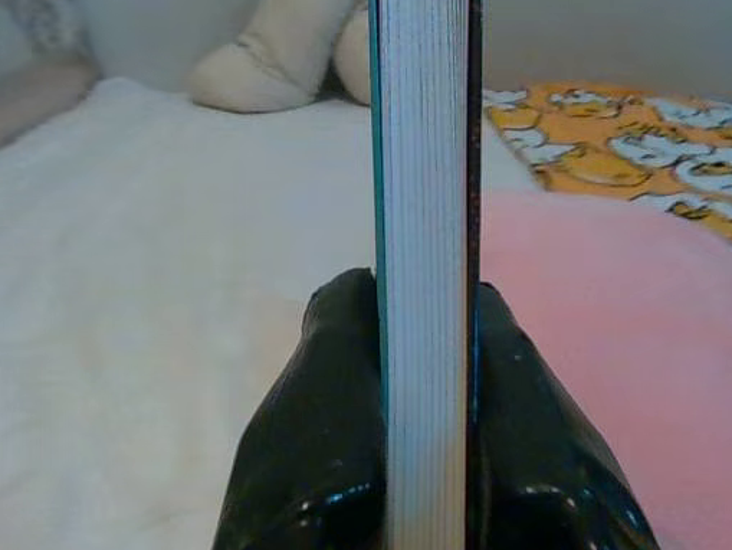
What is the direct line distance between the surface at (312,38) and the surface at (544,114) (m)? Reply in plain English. From the surface at (312,38) to the surface at (544,114) it is 0.437m.
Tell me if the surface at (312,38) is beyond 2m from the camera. no
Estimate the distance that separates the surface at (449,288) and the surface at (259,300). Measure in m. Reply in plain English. The actual distance between the surface at (449,288) and the surface at (259,300) is close to 0.468m.
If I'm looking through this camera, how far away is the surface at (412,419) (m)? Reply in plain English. From the viewpoint of this photo, the surface at (412,419) is 0.065m away.
